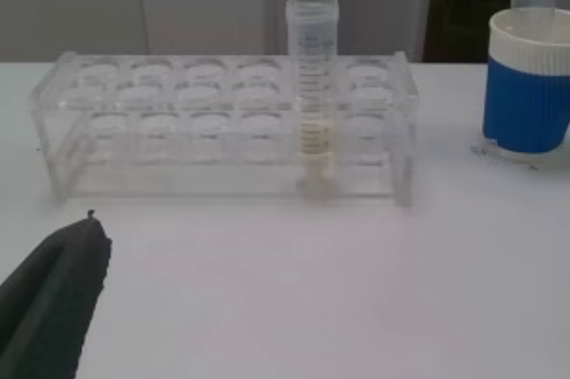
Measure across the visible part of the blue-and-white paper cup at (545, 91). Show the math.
Actual size ≈ 10.2 cm
Opposite edges: (541, 156), (551, 10)
Apparent size = √((551 - 541)² + (156 - 10)²) = 146 px
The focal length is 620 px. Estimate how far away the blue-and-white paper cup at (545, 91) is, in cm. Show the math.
Distance = focal length × actual size / apparent size = 620 × 10.2 / 146 = 43.3 cm
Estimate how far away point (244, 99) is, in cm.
39.8
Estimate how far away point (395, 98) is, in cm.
39.0
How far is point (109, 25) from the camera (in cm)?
134.9
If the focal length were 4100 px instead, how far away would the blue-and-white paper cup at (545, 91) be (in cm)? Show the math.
Distance = focal length × actual size / apparent size = 4100 × 10.2 / 146 = 286.4 cm
